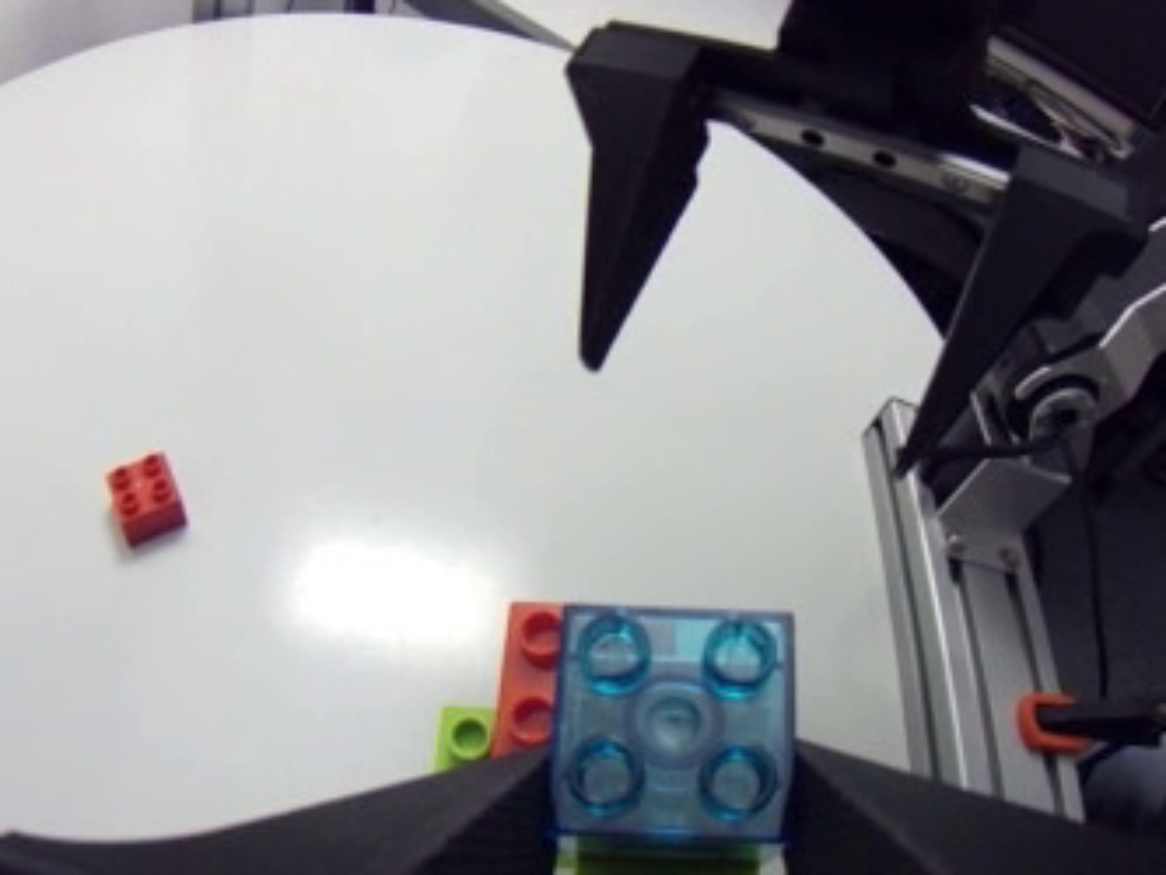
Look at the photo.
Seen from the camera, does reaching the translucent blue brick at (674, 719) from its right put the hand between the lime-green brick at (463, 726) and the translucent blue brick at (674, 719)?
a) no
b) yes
a

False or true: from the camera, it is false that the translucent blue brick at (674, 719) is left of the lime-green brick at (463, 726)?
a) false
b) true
b

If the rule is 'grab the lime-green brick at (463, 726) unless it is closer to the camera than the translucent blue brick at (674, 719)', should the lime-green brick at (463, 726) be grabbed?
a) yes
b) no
a

